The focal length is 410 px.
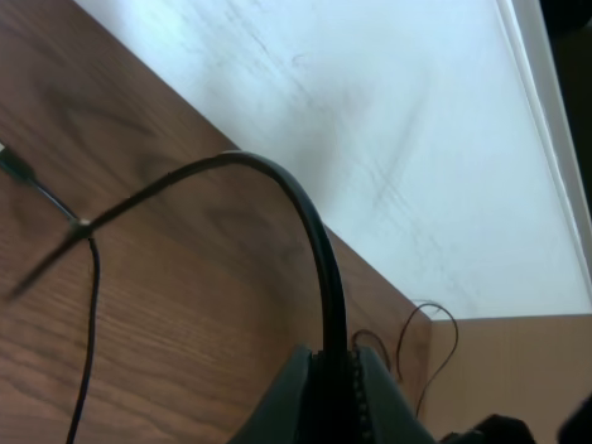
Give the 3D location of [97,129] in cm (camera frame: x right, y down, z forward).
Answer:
(-19.3, -9.1, 42.2)

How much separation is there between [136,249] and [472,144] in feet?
1.27

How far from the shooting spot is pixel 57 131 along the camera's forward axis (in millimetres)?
393

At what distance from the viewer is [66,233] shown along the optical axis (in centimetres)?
38.5

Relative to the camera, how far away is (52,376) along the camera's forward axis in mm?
359

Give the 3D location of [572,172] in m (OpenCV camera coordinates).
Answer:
(0.356, -0.064, 0.495)

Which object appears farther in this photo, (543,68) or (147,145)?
(147,145)

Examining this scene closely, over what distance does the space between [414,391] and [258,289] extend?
0.53m

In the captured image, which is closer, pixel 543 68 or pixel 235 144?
pixel 543 68

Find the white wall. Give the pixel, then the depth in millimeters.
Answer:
[369,122], 473 millimeters

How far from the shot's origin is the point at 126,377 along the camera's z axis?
1.332ft

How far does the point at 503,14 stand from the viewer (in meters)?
0.33

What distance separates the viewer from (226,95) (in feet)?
1.60

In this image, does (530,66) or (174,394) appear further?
(174,394)

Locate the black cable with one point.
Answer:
(237, 157)

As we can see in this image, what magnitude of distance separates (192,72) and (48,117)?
15.3 cm

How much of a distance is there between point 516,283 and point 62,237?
72.7 centimetres

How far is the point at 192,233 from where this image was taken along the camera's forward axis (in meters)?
0.49

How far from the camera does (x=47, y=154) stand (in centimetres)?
38.3
